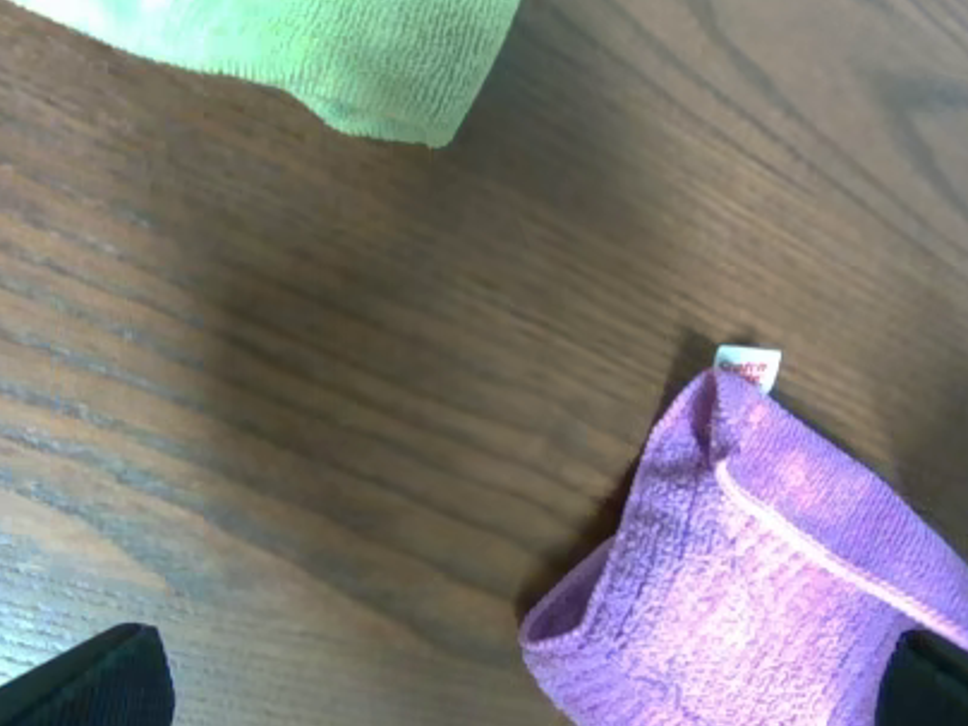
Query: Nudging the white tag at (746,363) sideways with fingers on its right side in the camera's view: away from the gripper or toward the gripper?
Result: toward the gripper
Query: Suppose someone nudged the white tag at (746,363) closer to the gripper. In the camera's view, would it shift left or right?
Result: left
